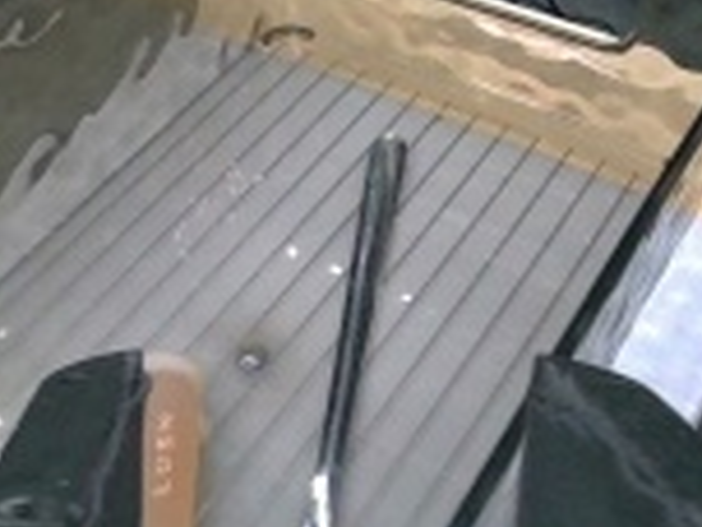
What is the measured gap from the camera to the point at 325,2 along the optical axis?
1.101 ft

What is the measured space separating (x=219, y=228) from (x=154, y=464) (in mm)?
87

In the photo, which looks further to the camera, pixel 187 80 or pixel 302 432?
pixel 187 80

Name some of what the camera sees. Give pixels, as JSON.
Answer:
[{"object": "amber plastic spoon", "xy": [163, 496]}]

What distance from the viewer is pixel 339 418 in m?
0.242

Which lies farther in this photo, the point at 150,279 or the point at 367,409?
the point at 150,279

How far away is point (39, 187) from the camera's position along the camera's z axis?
10.68 inches

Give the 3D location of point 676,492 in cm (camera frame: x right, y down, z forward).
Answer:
(2.4, 1.7, 7.6)

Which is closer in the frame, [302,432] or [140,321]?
[302,432]

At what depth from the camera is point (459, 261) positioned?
0.919 feet

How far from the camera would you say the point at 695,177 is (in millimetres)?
233

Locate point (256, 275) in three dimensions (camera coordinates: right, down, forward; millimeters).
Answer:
(-26, 3, 273)

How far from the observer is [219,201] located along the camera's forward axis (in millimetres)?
293

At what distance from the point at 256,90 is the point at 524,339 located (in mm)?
125

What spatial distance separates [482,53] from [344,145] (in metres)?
0.050

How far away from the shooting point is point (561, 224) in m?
0.292

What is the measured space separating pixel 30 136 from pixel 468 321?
124 mm

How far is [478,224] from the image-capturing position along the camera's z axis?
0.290 m
